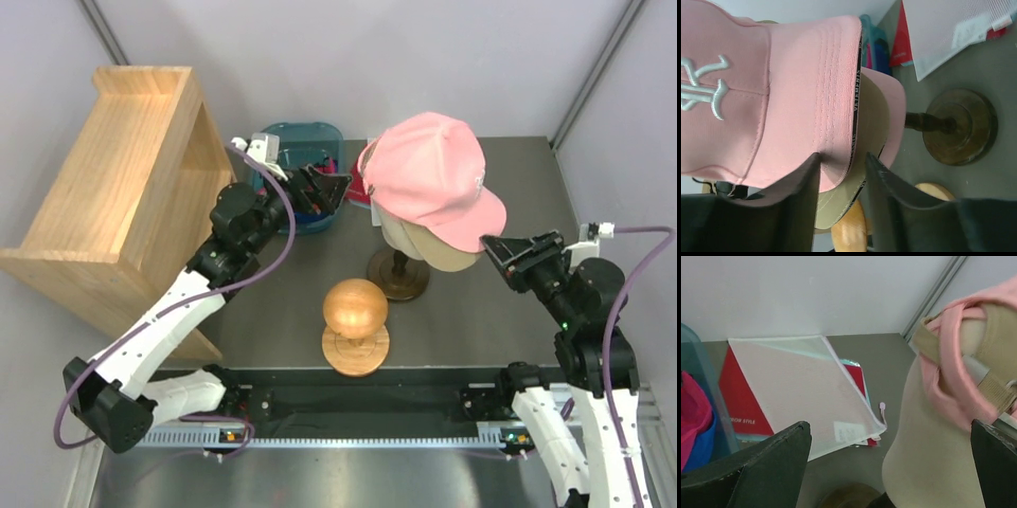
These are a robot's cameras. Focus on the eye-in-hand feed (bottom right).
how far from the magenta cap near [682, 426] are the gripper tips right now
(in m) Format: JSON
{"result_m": 0.392}

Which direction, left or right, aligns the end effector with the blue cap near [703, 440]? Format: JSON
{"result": "left"}

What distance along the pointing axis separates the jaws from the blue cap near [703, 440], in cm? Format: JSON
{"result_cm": 10.6}

